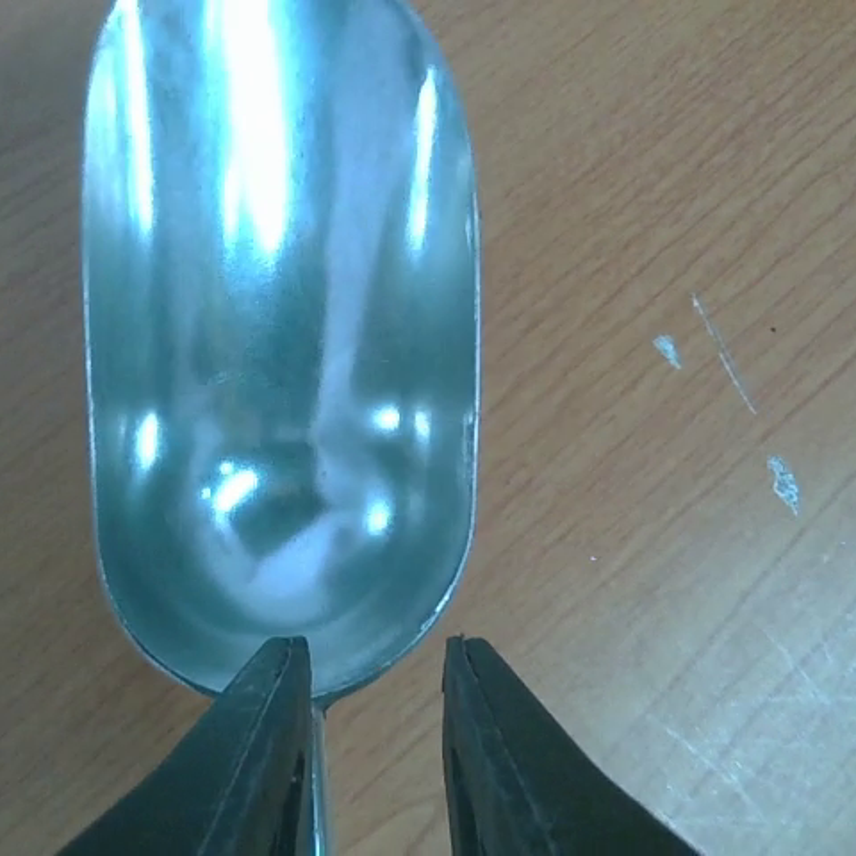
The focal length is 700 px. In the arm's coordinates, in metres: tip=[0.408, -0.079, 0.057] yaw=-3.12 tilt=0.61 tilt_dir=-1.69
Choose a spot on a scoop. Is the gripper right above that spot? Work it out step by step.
Scoop: at (280, 239)
Spot straight below the gripper: (365, 656)
Gap right in the image ≈ -0.016 m
Gap up in the image ≈ 0.076 m
Image right, in the arm's axes = (cos(yaw), sin(yaw)) = (cos(-3.12), sin(-3.12)) = (-1.000, -0.022)
Image up, in the arm's axes = (-sin(yaw), cos(yaw)) = (0.022, -1.000)
Move = gap right × image right + gap up × image up = -0.016 × (-1.000, -0.022) + 0.076 × (0.022, -1.000) = (0.018, -0.076) m
Target = tip + move = (0.408, -0.079) + (0.018, -0.076) = (0.426, -0.155) m
Length of the move = √(0.018² + (-0.076)²) = 0.078 m
Lined up (within 0.02 m)? 0.078 ≥ 0.02, so no
